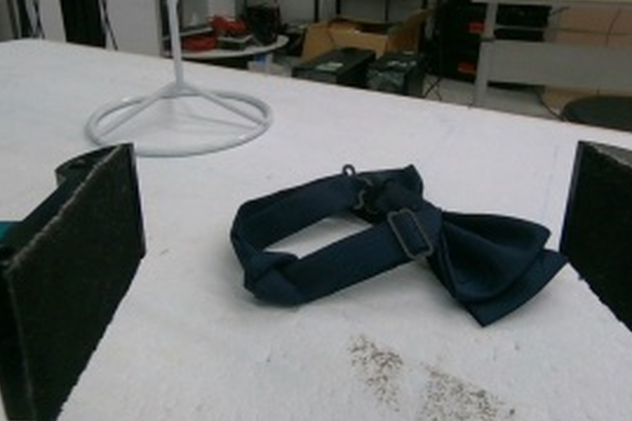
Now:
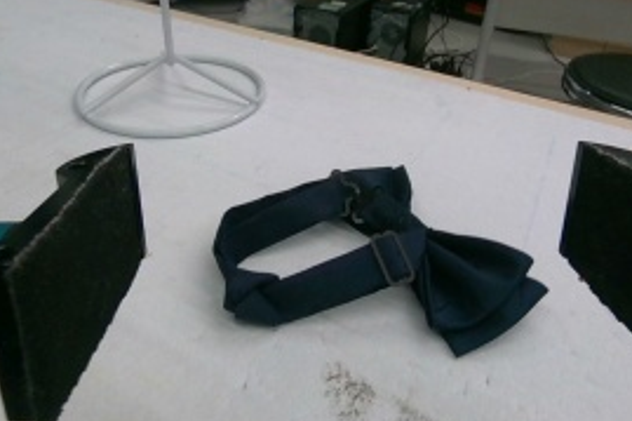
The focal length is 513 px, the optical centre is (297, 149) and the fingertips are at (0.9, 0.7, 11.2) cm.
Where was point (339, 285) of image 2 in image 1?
[358, 262]
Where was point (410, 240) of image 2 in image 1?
[426, 218]
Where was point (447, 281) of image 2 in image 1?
[466, 257]
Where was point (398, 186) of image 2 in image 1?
[409, 180]
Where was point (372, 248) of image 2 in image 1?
[389, 224]
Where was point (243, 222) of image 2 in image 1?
[257, 213]
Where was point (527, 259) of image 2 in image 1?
[544, 231]
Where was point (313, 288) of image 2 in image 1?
[332, 265]
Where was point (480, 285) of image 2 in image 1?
[500, 258]
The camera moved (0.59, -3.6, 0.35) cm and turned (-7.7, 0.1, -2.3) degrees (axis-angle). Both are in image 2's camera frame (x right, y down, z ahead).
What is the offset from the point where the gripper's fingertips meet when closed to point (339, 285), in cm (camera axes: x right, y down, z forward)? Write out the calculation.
In image 1: (358, 262)
Lens distortion: small
Corrected for the turn = (358, 262) rotated by (7.7, -0.1, 2.3) degrees = (353, 194)
Shift in y = 194 - 285 = -91 px
Pixels from centre = 194 - 149 = 45 px
Depth = (focal length * move down - pixels from centre * move ahead) / shift = (513 * (-3.6) - 45 * 0.35) / (-91) = (-1846.8 - 15.75) / (-91) = -1862.55 / (-91) = 20.5 cm
Right of the camera = (x - centre x) * depth / focal length = (339 - 297) * 20.5 / 513 = 1.7 cm
Down from the camera = (y - centre y) * depth / focal length = (285 - 149) * 20.5 / 513 = 5.4 cm
Offset = (right, down, depth) - fingertips = (1.7, 5.4, 20.5) - (0.9, 0.7, 11.2) = (0.8, 4.7, 9.3) cm
Is that point where the fingertips would close? no
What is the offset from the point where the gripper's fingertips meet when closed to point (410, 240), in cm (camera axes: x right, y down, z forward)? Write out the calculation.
In image 1: (426, 218)
Lens distortion: small
Corrected for the turn = (426, 218) rotated by (7.7, -0.1, 2.3) degrees = (422, 154)
Shift in y = 154 - 240 = -86 px
Pixels from centre = 154 - 149 = 5 px
Depth = (focal length * move down - pixels from centre * move ahead) / shift = (513 * (-3.6) - 5 * 0.35) / (-86) = (-1846.8 - 1.75) / (-86) = -1848.55 / (-86) = 21.5 cm
Right of the camera = (x - centre x) * depth / focal length = (410 - 297) * 21.5 / 513 = 4.7 cm
Down from the camera = (y - centre y) * depth / focal length = (240 - 149) * 21.5 / 513 = 3.8 cm
Offset = (right, down, depth) - fingertips = (4.7, 3.8, 21.5) - (0.9, 0.7, 11.2) = (3.8, 3.1, 10.3) cm
Is that point where the fingertips would close? no
